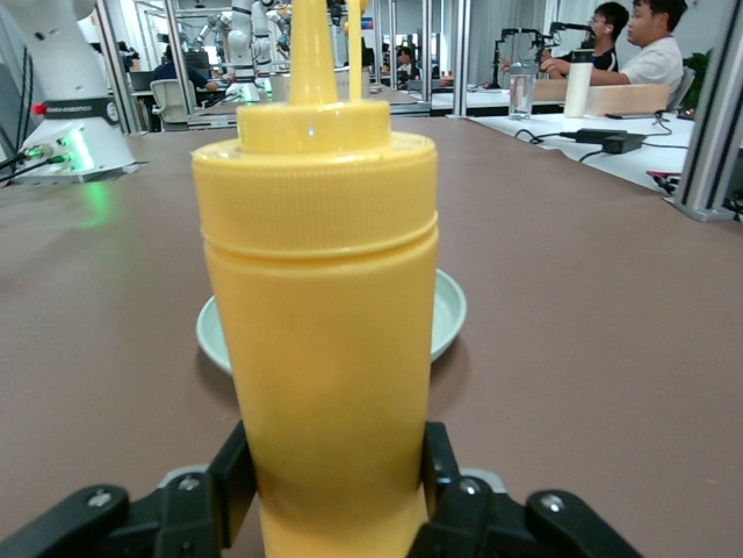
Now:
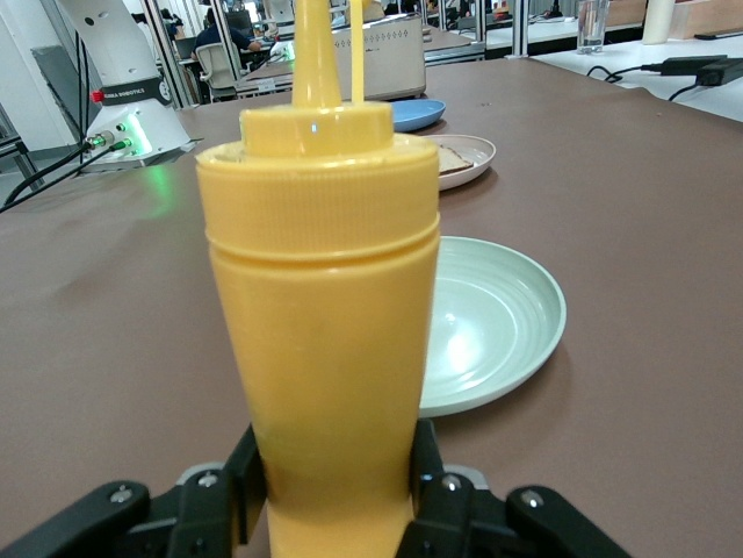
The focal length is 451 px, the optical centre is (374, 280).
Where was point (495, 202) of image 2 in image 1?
hidden
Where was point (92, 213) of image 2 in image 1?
[19, 220]
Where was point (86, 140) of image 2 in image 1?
[21, 150]
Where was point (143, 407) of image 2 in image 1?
[54, 391]
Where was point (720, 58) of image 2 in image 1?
[621, 132]
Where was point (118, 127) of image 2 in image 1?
[59, 141]
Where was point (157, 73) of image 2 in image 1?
[106, 95]
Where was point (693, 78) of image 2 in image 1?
[600, 146]
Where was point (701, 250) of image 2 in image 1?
[589, 275]
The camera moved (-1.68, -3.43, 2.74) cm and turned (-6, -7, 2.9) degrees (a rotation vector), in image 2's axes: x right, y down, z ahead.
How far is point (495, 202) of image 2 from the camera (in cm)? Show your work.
Same point in image 1: hidden, so can't triangulate
Depth by eye ≈ 50.7 cm
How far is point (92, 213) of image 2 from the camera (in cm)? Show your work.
Same point in image 1: (19, 220)
Lens distortion: small
Without the rotation = (19, 220) rotated by (6, 7, -2.9) degrees = (92, 194)
Disparity in y = 194 - 213 = -19 px
Pixels from centre = 194 - 280 = -86 px
Depth = (focal length · move down - pixels from centre · move ahead) / disparity = (451 · (-3.43) - (-86) · 2.74) / (-19) = (-1546.93 - (-235.64)) / (-19) = -1311.29 / (-19) = 69.0 cm
